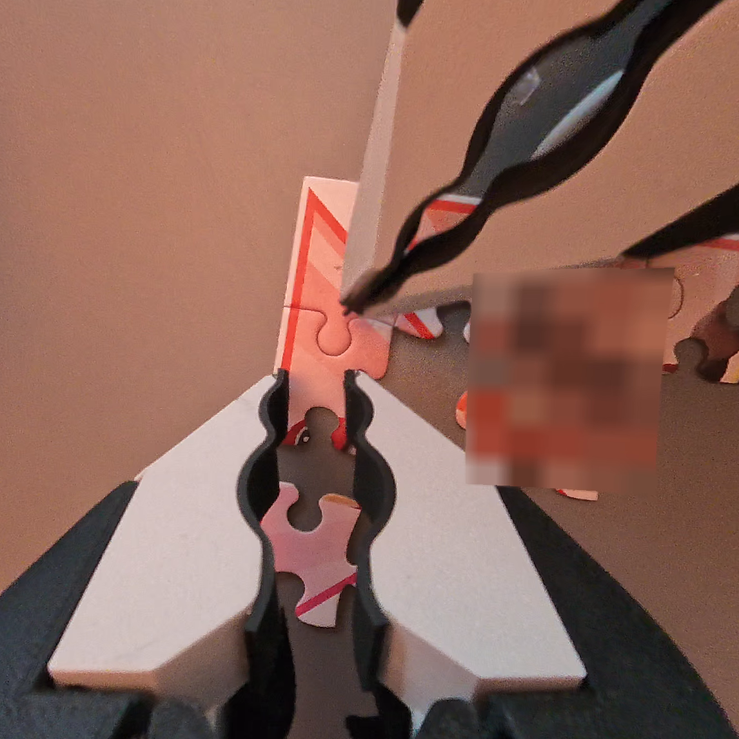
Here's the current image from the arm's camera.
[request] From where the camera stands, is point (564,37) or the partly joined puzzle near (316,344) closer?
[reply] Point (564,37).
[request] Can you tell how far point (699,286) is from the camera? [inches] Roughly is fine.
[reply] About 6 in.
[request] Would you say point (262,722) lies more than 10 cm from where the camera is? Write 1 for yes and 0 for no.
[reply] 1
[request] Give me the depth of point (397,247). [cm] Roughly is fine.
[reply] About 12 cm.
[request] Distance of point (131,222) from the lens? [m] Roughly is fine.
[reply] About 0.16 m.
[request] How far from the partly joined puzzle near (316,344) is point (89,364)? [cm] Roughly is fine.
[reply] About 7 cm.
